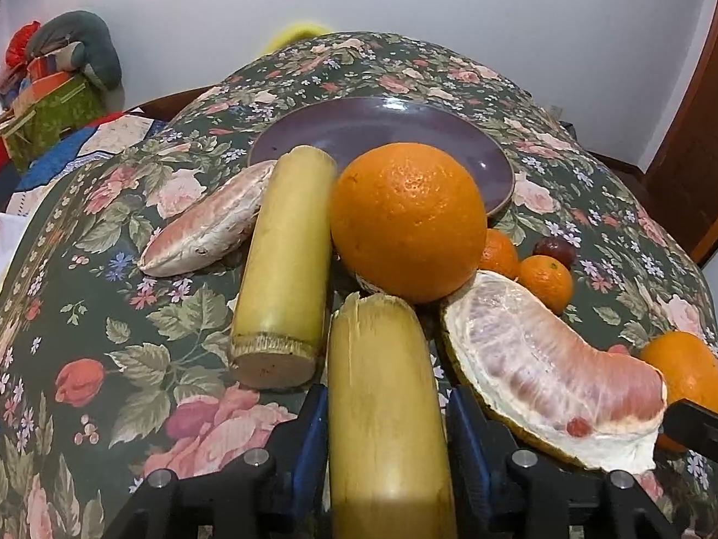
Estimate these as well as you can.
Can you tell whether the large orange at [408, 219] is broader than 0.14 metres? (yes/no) No
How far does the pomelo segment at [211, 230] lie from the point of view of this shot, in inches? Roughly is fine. 6 inches
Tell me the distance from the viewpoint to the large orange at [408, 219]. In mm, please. 111 millimetres
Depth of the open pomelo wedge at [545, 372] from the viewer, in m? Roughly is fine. 0.12 metres
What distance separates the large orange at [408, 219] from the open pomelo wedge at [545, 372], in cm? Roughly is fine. 8 centimetres
